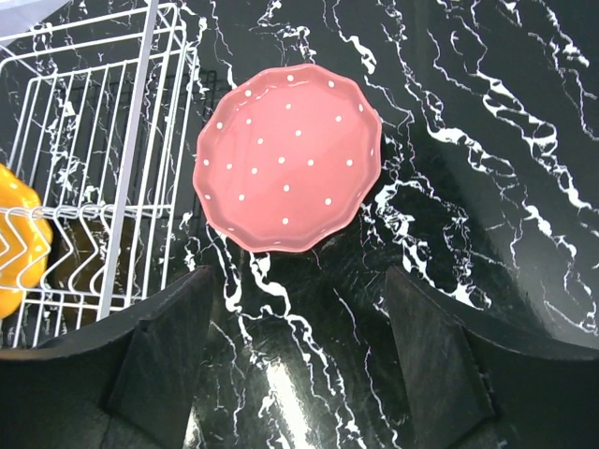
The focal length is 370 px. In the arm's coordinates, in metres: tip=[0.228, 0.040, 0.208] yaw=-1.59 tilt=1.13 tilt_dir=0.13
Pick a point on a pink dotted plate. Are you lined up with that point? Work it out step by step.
Pink dotted plate: pixel (287, 163)
Going straight down, the gripper lands at: (369, 298)
Error right in the picture ~ -0.074 m
Error up in the picture ~ 0.136 m
Picture right, in the arm's axes = (cos(yaw), sin(yaw)) = (cos(-1.59), sin(-1.59)) = (-0.019, -1.000)
Picture up, in the arm's axes = (-sin(yaw), cos(yaw)) = (1.000, -0.019)
Move = error right * picture right + error up * picture up = -0.074 * (-0.019, -1.000) + 0.136 * (1.000, -0.019) = (0.137, 0.071) m
Target = tip + move = (0.228, 0.040) + (0.137, 0.071) = (0.365, 0.111) m
Distance to move = sqrt(0.137**2 + 0.071**2) = 0.154 m
Lined up (within 0.02 m)? 0.154 >= 0.02, so no
